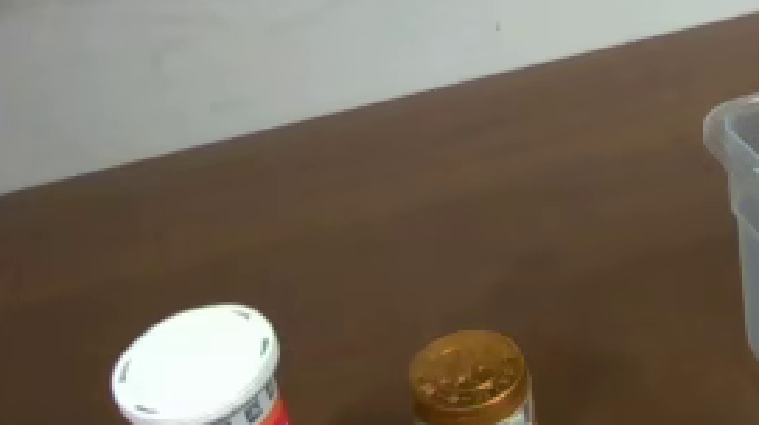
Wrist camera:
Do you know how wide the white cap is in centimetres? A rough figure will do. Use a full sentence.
The width of the white cap is 3cm.
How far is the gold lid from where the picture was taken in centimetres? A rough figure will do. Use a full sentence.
The z-distance from the camera to the gold lid is 29cm.
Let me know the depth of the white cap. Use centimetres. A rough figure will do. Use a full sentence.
From the lens, the white cap is about 18cm away.
